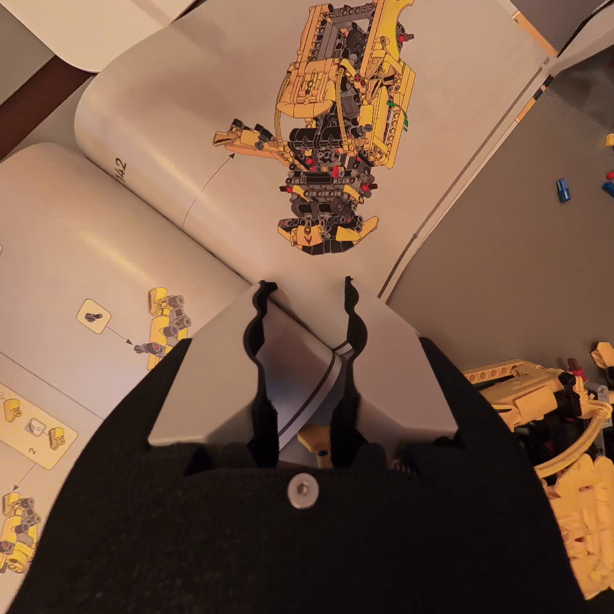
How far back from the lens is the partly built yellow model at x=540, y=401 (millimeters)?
150
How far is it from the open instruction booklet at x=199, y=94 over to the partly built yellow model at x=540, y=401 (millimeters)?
256
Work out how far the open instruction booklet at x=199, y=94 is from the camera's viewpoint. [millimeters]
143
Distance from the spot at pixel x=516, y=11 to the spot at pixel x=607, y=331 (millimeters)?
238
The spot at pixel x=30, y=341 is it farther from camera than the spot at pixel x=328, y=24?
No
